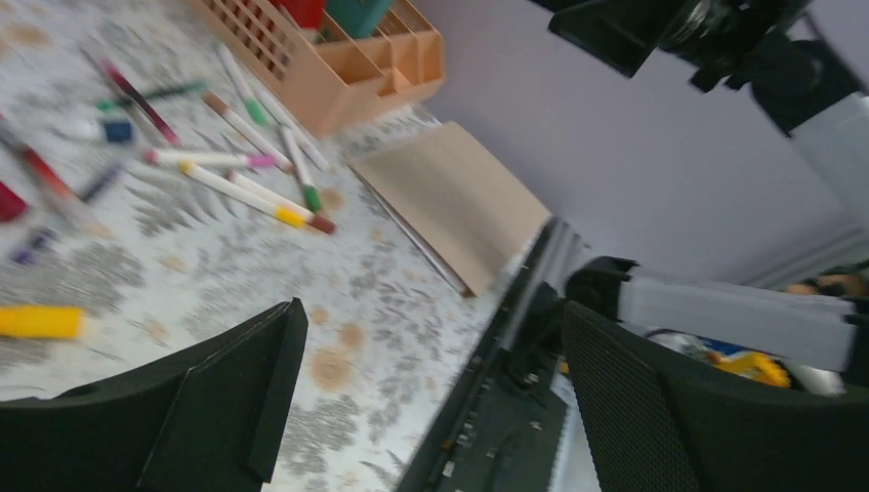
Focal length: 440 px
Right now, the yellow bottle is 11 inches from the gripper tips.
